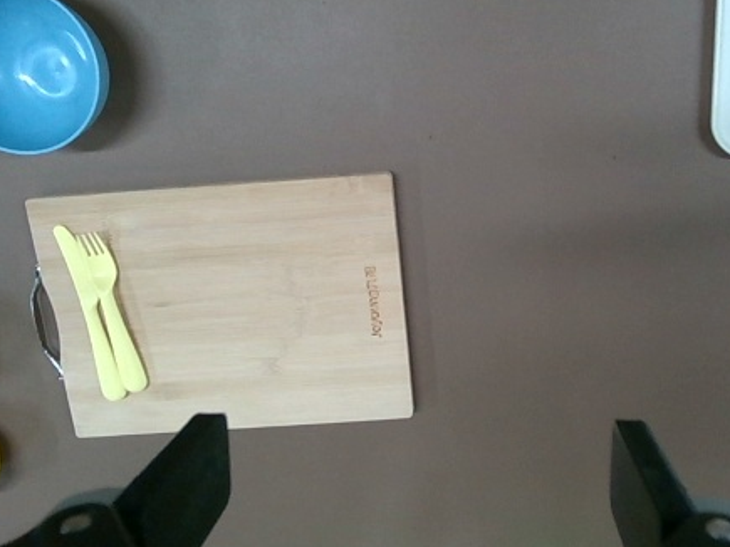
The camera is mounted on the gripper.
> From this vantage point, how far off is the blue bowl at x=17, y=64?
55.1 cm
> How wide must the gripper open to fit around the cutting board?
22.3 cm
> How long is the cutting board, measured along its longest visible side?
32.6 cm
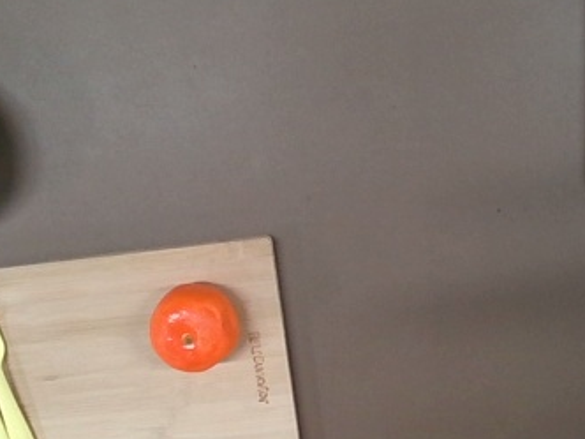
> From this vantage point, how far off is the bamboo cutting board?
64.9 cm
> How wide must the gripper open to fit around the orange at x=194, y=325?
7.5 cm
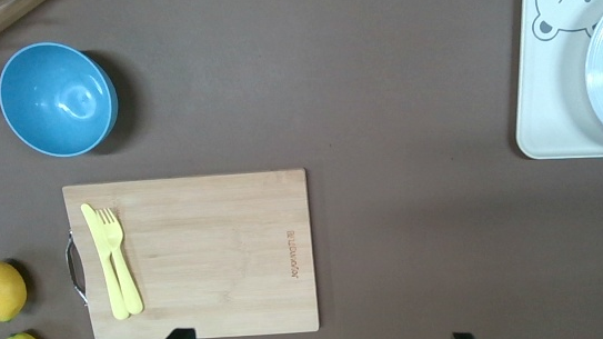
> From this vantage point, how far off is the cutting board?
60.1 cm
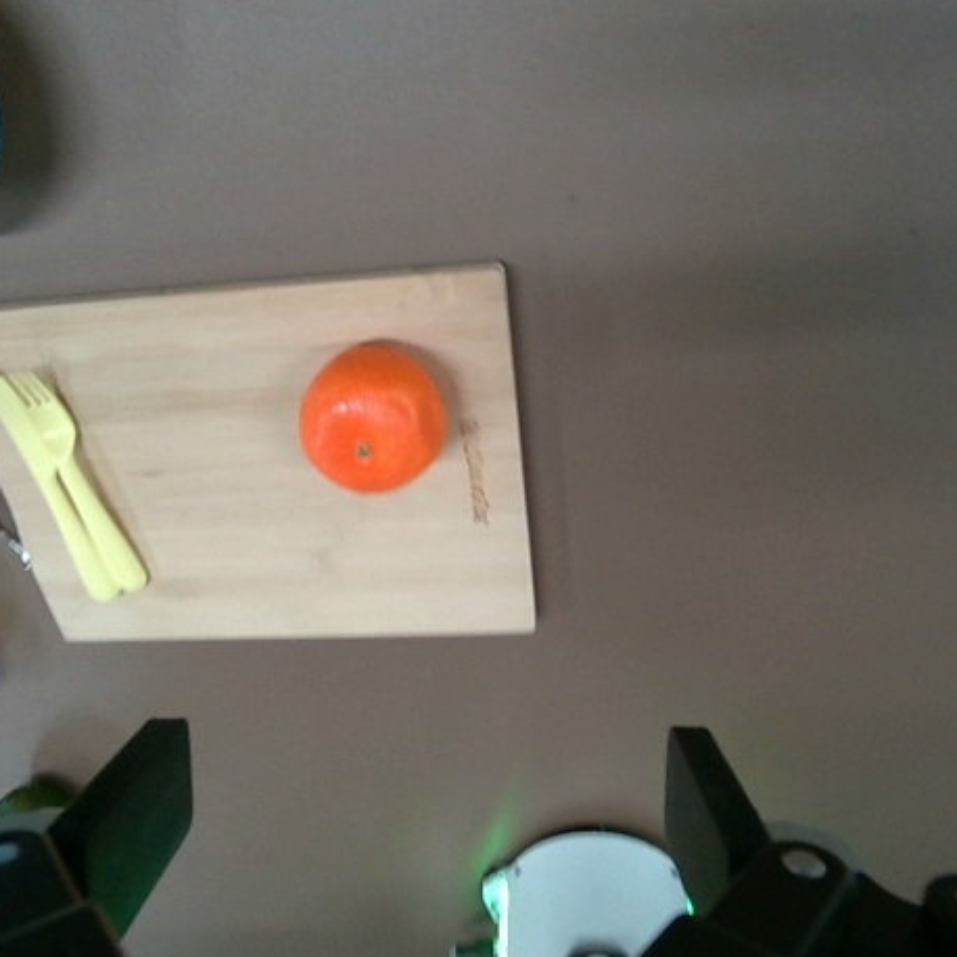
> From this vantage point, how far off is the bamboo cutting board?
45.7 cm
